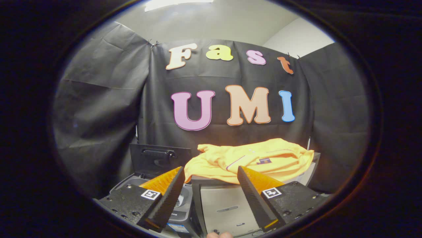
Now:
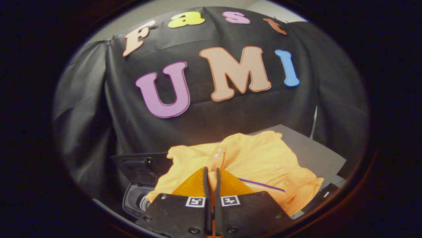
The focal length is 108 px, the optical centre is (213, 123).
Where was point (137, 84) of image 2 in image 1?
[172, 97]
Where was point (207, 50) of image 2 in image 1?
[230, 86]
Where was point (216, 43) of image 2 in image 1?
[237, 82]
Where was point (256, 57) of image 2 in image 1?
[263, 96]
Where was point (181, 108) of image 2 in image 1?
[202, 125]
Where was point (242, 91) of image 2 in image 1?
[249, 121]
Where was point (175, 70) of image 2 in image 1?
[206, 96]
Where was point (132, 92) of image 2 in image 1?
[164, 102]
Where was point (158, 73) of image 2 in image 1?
[192, 94]
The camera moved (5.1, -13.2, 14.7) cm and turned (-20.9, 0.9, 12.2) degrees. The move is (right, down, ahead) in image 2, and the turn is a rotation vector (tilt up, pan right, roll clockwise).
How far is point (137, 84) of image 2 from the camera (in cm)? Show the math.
In image 1: (172, 97)
Lens distortion: too large to triangulate
Depth ~ 44.9 cm
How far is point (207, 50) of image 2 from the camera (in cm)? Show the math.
In image 1: (230, 86)
Lens distortion: too large to triangulate
Depth ~ 39.8 cm
